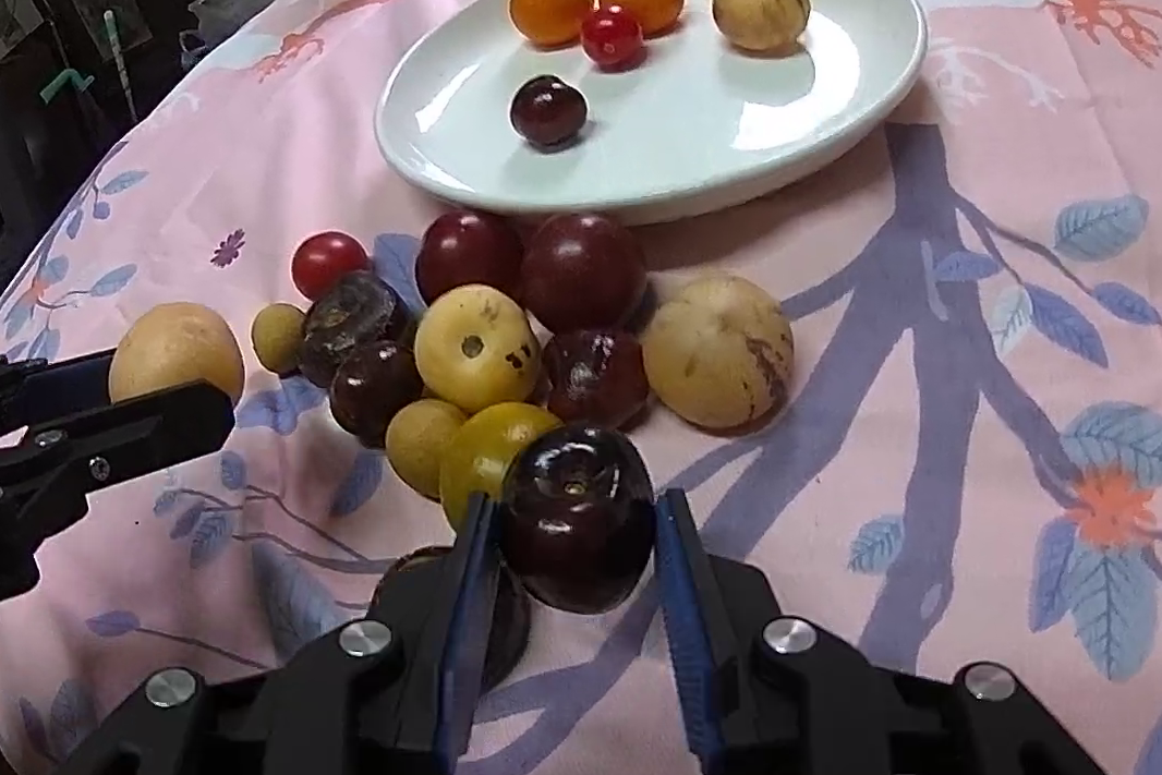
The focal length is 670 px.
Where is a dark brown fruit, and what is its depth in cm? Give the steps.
Location: (373, 384)
Edges: (342, 427), (406, 347)
Size in the image = sqrt((406 - 342)^2 + (427 - 347)^2) = 102 px
Actual size: about 3.2 cm
Distance from the camera = focal length * actual size / size in the image = 670 * 3.2 / 102 = 21.0 cm
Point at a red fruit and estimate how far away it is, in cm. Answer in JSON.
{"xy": [325, 256], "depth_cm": 25.5}
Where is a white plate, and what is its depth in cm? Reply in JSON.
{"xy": [700, 129], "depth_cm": 26.7}
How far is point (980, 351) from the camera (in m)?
0.17
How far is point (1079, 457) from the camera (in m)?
0.14
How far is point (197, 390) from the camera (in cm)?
14.2
